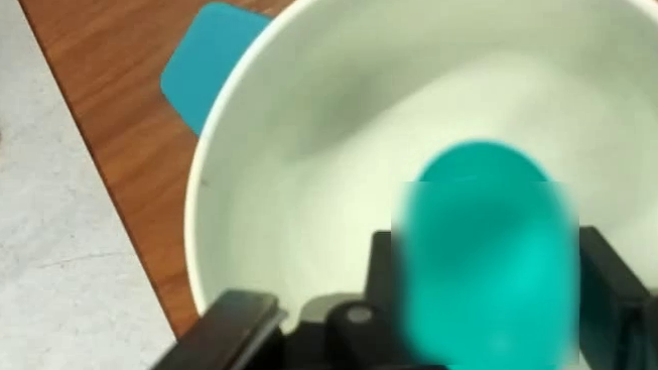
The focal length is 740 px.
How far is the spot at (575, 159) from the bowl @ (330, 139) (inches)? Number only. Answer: 2.7
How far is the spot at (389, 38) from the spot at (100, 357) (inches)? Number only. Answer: 37.4
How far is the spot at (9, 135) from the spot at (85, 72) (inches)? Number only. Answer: 36.1
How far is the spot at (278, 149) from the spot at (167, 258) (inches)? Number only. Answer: 2.6
